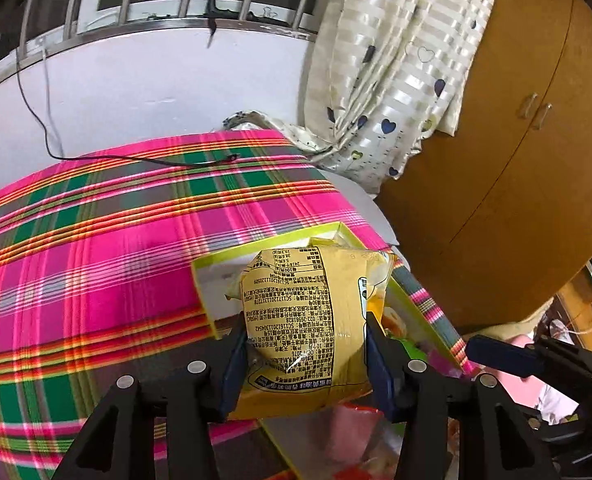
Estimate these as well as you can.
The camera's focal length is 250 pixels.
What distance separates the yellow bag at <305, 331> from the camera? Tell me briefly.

It's about 3.6 inches away.

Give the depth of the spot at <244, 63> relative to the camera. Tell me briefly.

About 19.4 inches from the camera.

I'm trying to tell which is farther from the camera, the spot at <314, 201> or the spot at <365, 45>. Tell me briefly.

It would be the spot at <365, 45>.

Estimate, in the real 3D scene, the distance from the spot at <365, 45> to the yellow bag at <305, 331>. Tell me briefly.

I get 26.2 inches.

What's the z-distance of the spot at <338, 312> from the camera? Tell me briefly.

3.8 inches.

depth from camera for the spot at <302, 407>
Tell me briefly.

Somewhere near 3.7 inches.

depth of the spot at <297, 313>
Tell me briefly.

Close to 3.7 inches.

